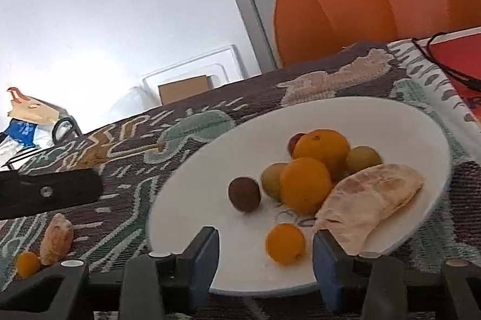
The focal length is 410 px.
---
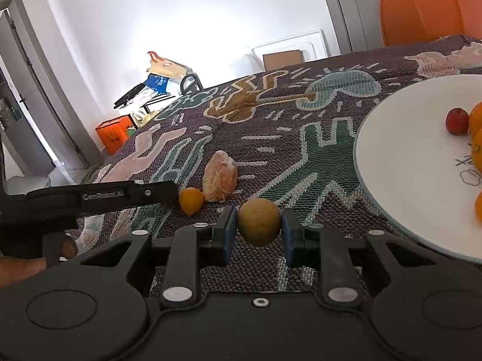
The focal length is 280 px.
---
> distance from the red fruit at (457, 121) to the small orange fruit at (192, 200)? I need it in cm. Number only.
25.1
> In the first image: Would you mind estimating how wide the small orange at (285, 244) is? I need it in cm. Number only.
2.4
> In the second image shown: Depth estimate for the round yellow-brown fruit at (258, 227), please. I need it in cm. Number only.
11.7
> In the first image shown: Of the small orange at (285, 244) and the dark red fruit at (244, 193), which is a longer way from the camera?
dark red fruit
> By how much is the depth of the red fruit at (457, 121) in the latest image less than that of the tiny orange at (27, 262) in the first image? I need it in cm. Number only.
10.9
